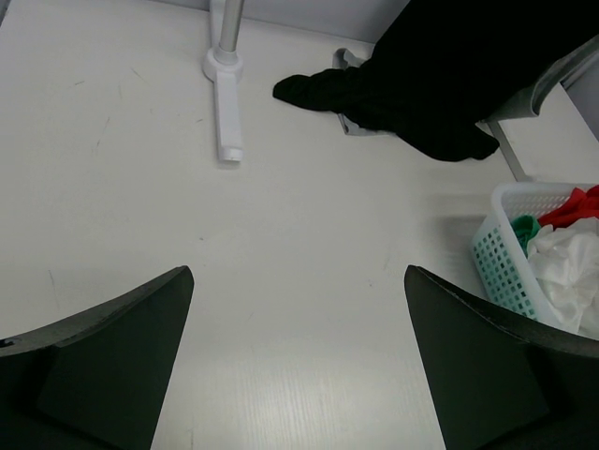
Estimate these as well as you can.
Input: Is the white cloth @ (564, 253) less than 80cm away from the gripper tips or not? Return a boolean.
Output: True
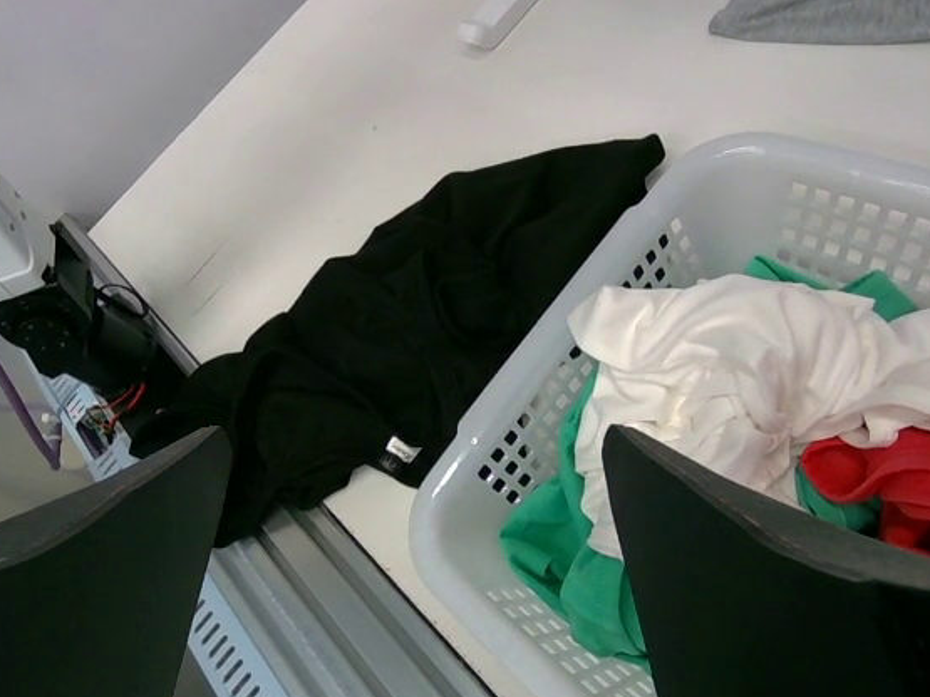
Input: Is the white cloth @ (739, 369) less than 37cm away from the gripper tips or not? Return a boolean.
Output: True
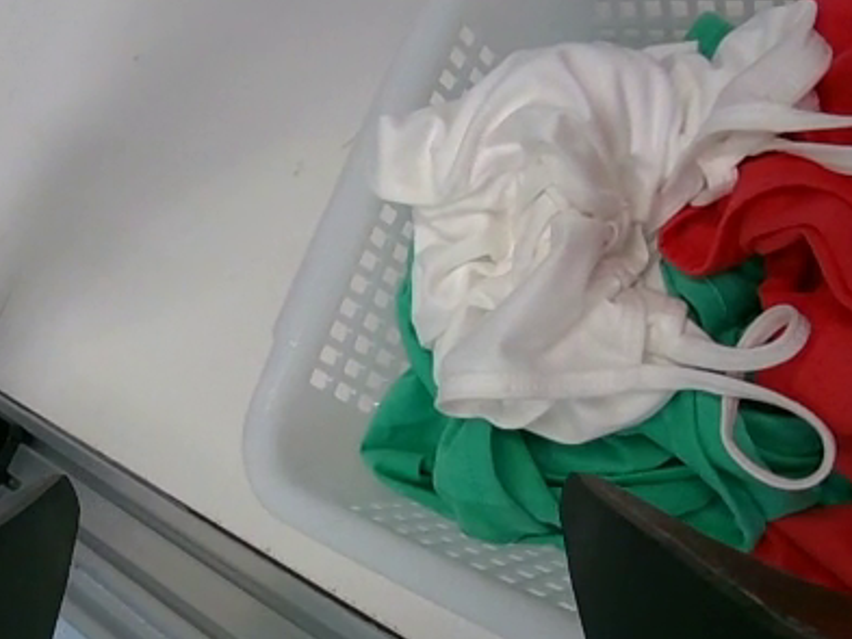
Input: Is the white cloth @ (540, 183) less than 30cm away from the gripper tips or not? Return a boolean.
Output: True
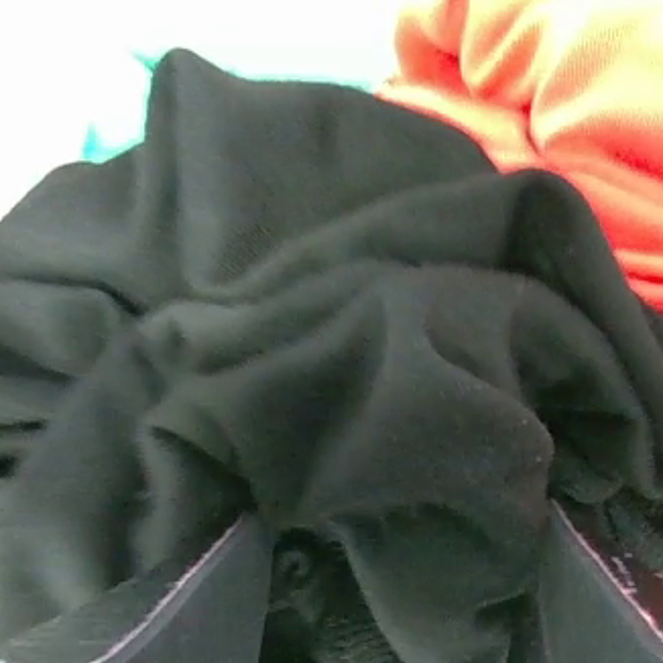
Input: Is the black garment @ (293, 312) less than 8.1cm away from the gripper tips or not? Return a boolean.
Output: True
